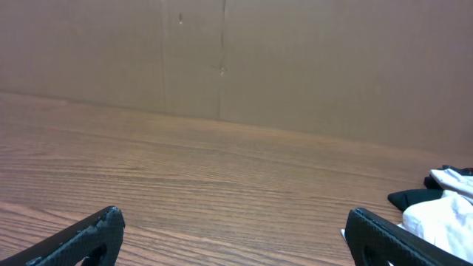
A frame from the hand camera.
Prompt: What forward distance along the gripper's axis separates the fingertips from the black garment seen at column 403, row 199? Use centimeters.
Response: 23.3

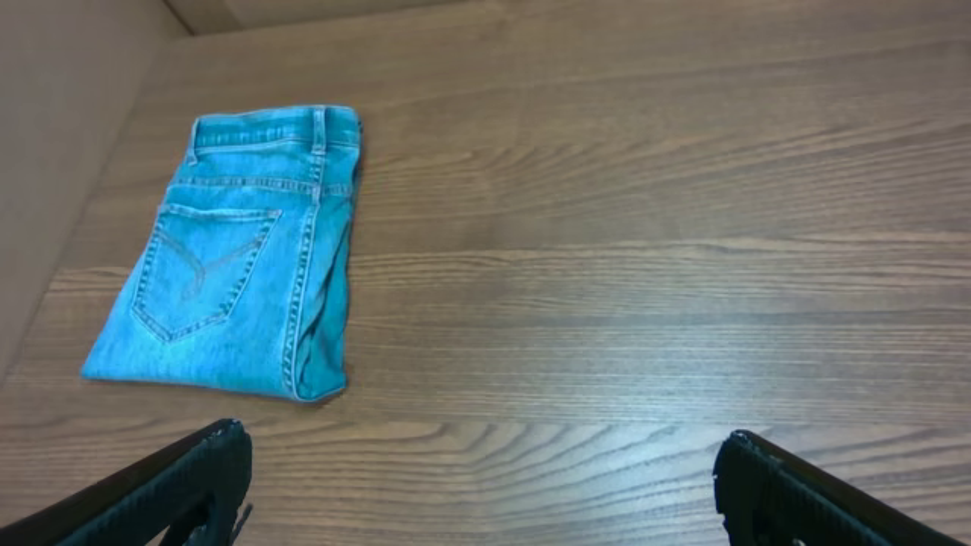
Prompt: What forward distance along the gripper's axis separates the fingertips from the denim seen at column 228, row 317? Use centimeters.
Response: 30.9

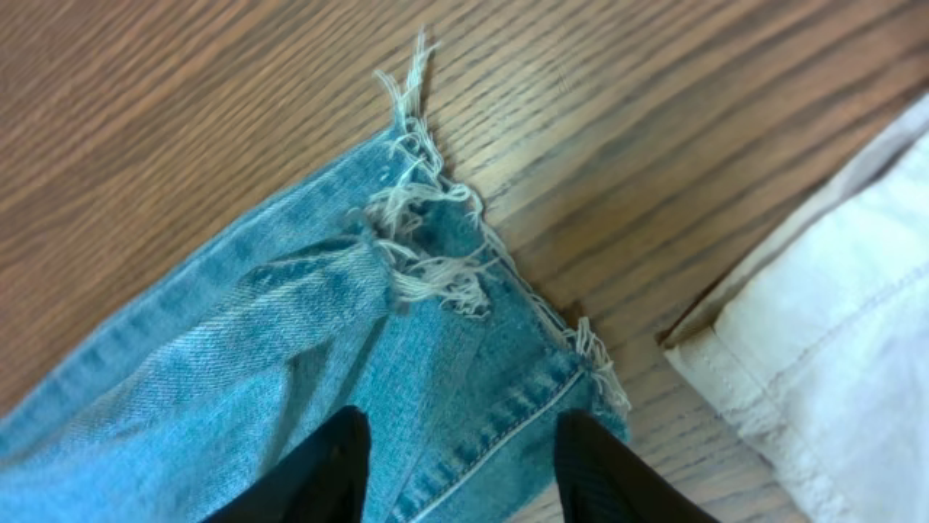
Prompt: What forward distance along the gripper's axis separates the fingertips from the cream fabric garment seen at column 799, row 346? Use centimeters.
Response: 4.2

